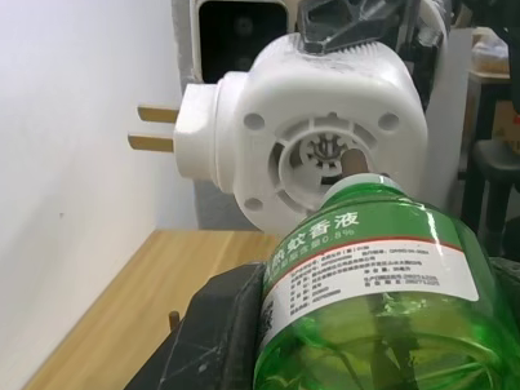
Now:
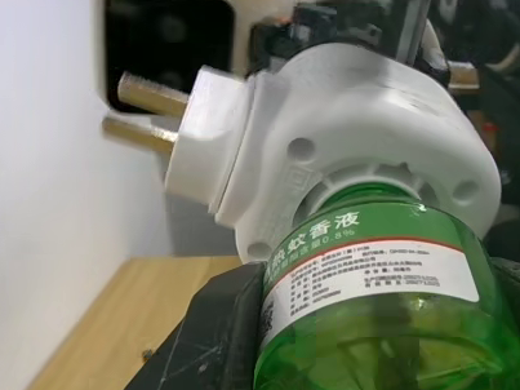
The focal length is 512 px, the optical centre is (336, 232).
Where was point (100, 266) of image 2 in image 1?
[129, 234]
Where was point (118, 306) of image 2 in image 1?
[145, 273]
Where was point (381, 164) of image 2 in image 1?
moved
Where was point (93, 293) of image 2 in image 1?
[123, 260]
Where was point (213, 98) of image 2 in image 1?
moved
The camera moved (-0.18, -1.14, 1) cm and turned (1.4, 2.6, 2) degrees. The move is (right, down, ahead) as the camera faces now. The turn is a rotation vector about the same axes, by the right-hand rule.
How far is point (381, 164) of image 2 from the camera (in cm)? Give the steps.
Same point in image 1: it moved, so can't triangulate
Estimated depth ≈ 10.4 cm
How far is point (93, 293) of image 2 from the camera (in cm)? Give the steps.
Same point in image 1: (123, 260)
Lens distortion: small
With the camera's turn undone = (123, 260) rotated by (-1.4, -2.6, -2) degrees = (96, 281)
Parallax in y = 281 − 293 = -12 px
Pixels from centre = 281 − 232 = 49 px
Depth = (focal length × move down − pixels from centre × move ahead) / parallax = (512 × (-1.14) − 49 × 1) / (-12) = (-583.68 − 49) / (-12) = -632.68 / (-12) = 52.7 cm
